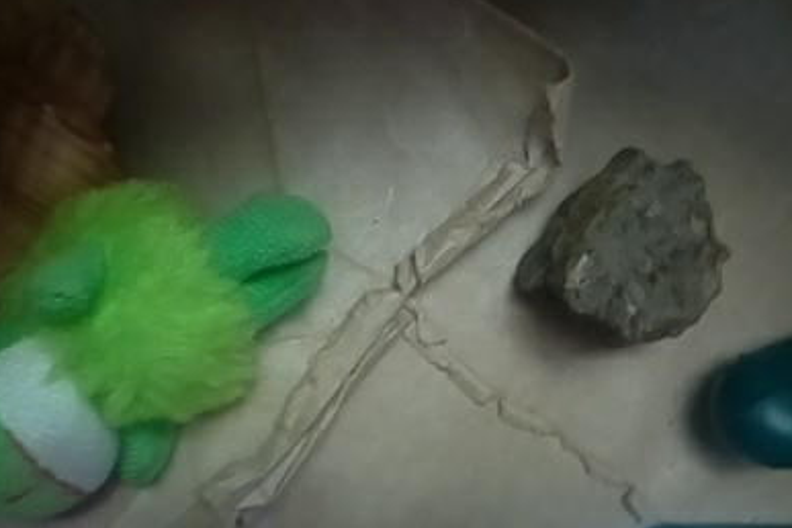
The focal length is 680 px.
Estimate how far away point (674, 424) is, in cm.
13.9
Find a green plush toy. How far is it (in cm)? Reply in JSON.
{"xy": [119, 332], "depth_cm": 10.2}
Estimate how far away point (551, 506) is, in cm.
14.0
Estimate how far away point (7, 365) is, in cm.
9.9
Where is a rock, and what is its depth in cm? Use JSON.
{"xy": [629, 254], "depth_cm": 11.3}
